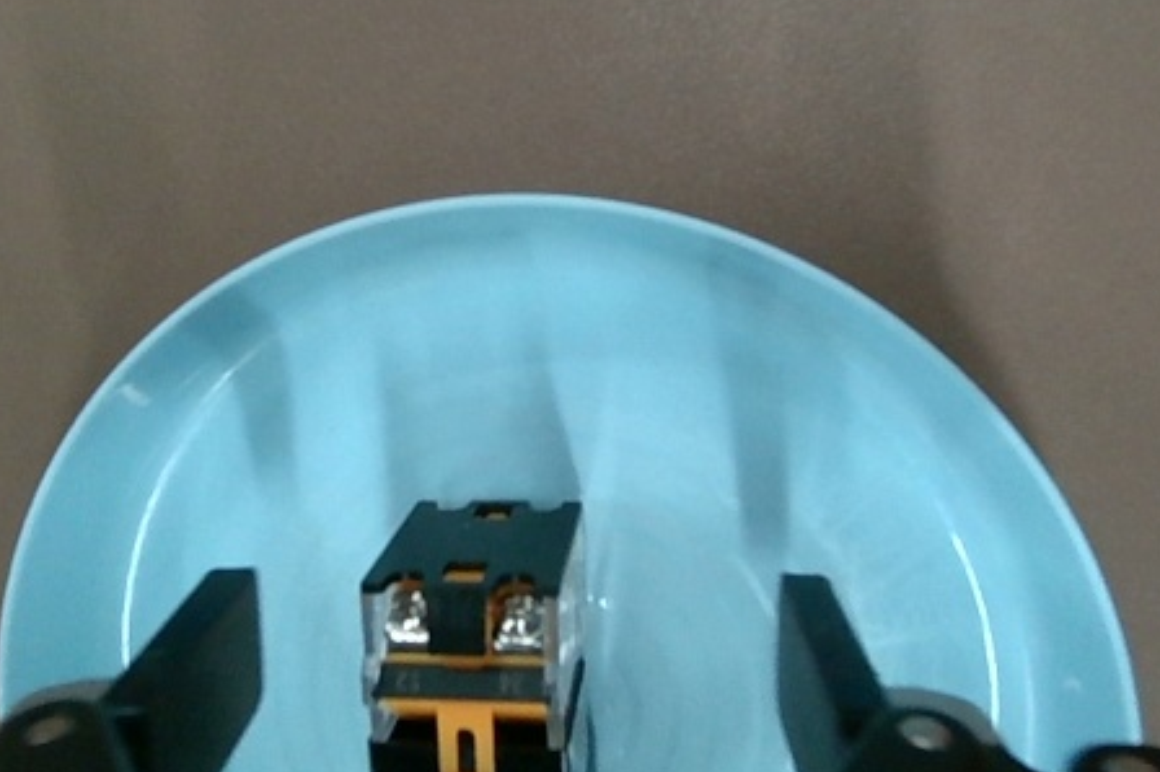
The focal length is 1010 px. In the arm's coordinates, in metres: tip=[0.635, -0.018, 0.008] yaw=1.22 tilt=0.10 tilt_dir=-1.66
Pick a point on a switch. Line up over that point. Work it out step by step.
Switch: pixel (480, 672)
Spot straight below the gripper: (517, 639)
Error right in the picture ≈ -0.002 m
Error up in the picture ≈ 0.006 m, ignoring height (the point only appears below the landing spot because of the viewpoint)
Picture right, in the arm's axes = (cos(yaw), sin(yaw)) = (cos(1.22), sin(1.22)) = (0.344, 0.939)
Picture up, in the arm's axes = (-sin(yaw), cos(yaw)) = (-0.939, 0.344)
Move = error right · picture right + error up · picture up = -0.002 · (0.344, 0.939) + 0.006 · (-0.939, 0.344) = (-0.006, 0.000) m
Goal = tip + move = (0.635, -0.018) + (-0.006, 0.000) = (0.629, -0.018) m
Length of the move = √((-0.006)² + 0.000²) = 0.006 m
Lined up before moving (within 0.02 m)? 0.006 < 0.02, so yes
